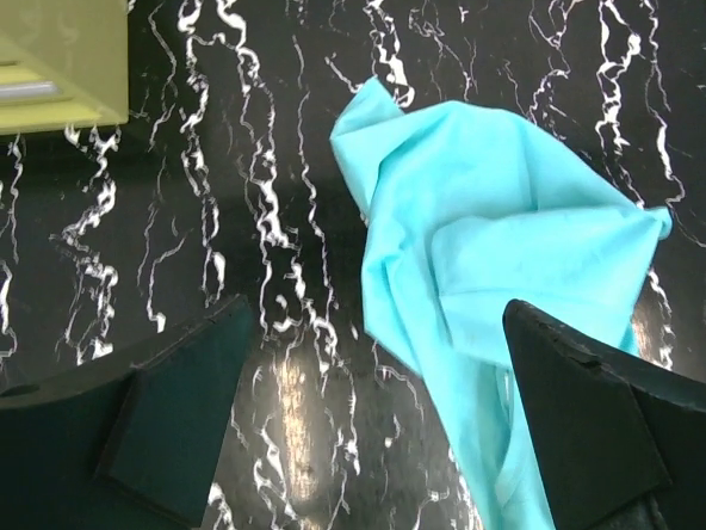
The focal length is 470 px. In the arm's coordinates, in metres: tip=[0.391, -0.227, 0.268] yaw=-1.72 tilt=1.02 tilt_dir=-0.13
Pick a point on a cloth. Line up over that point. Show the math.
Cloth: at (451, 241)
Going straight down, the gripper lands at: (384, 318)
Error right in the image ≈ 0.051 m
Error up in the image ≈ 0.059 m
Image right, in the arm's axes = (cos(yaw), sin(yaw)) = (cos(-1.72), sin(-1.72)) = (-0.149, -0.989)
Image up, in the arm's axes = (-sin(yaw), cos(yaw)) = (0.989, -0.149)
Move = error right · image right + error up · image up = 0.051 · (-0.149, -0.989) + 0.059 · (0.989, -0.149) = (0.051, -0.059) m
New position = tip + move = (0.391, -0.227) + (0.051, -0.059) = (0.442, -0.286) m
Distance to move = √(0.051² + (-0.059)²) = 0.078 m
Lined up before the move (within 0.02 m)? 0.078 ≥ 0.02, so no
